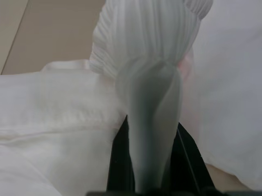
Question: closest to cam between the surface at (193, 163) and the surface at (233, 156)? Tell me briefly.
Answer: The surface at (193, 163), by the look of it.

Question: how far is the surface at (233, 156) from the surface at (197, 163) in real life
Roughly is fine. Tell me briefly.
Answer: My estimate is 9 centimetres.

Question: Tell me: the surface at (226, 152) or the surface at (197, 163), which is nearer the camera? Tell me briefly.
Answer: The surface at (197, 163) is in front.

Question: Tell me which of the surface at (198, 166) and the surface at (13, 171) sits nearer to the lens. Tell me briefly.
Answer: the surface at (198, 166)

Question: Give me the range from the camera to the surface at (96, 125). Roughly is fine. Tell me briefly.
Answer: About 10 centimetres from the camera.

